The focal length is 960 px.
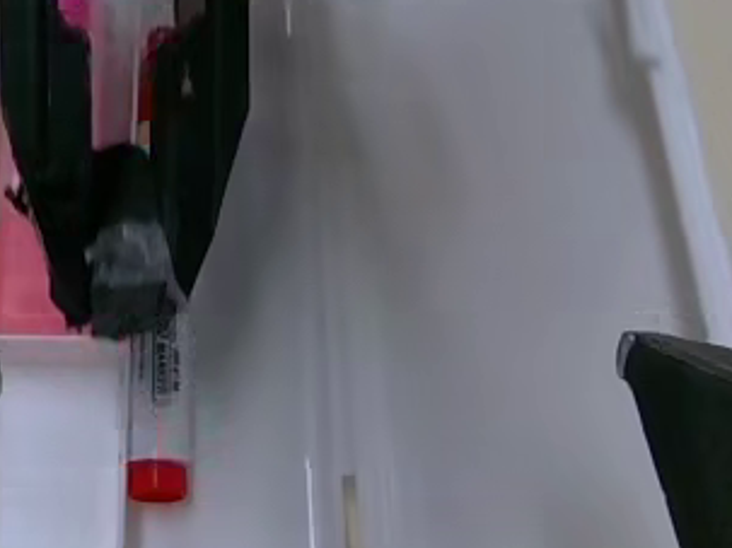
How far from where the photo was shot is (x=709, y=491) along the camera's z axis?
3.61 inches

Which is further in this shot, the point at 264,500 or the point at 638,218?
the point at 264,500

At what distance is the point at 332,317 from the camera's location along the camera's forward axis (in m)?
0.23

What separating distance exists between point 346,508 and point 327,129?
99 mm

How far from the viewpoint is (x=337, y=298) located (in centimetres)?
23.5

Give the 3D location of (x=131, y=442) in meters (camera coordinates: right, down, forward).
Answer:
(-0.053, 0.038, 0.209)

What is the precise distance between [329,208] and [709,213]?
0.11m

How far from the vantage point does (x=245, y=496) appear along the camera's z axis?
0.699 ft

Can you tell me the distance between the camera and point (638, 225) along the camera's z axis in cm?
16.2

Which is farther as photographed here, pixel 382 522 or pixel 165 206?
pixel 382 522

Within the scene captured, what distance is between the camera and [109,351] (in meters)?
0.22

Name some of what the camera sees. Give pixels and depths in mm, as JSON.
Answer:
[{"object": "red marker", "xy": [160, 409], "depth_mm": 214}]

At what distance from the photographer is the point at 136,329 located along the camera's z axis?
6.48 inches

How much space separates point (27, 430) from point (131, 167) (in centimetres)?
7.8

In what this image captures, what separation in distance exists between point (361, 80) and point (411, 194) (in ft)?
0.16

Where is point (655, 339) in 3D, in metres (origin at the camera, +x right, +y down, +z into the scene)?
(0.030, 0.007, 0.107)

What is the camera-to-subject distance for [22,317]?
206mm
